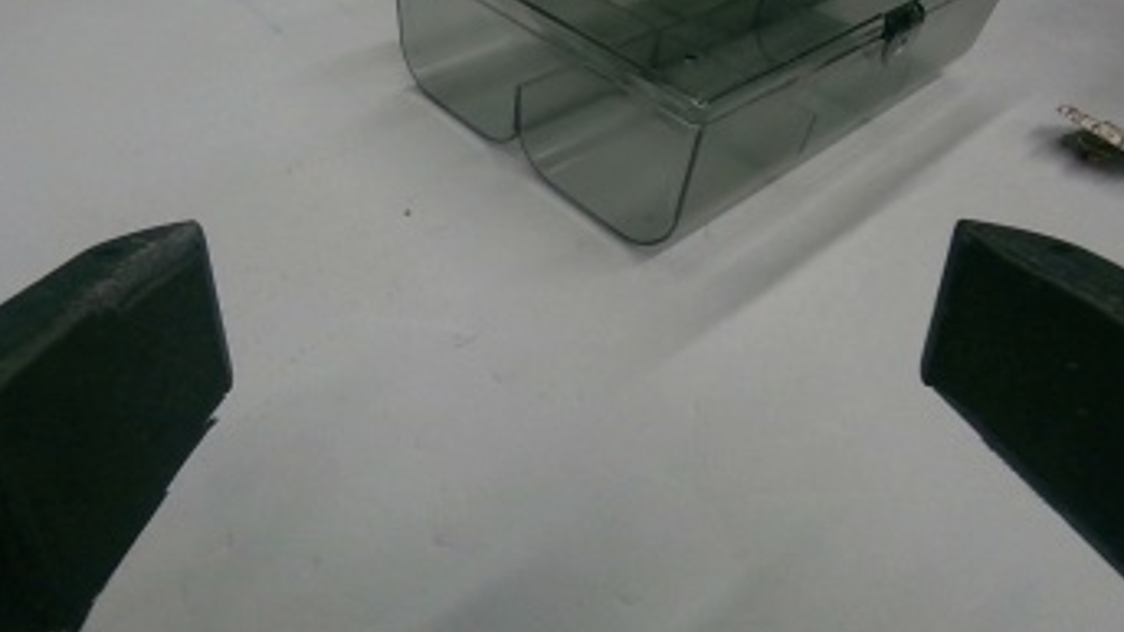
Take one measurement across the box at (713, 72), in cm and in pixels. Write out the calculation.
True size: about 19.5 cm
Endpoints: (411, 72), (938, 72)
Apparent size = 938 - 411 = 527 px
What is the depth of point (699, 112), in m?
0.164
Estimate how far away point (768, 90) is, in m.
0.177
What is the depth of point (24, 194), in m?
0.195
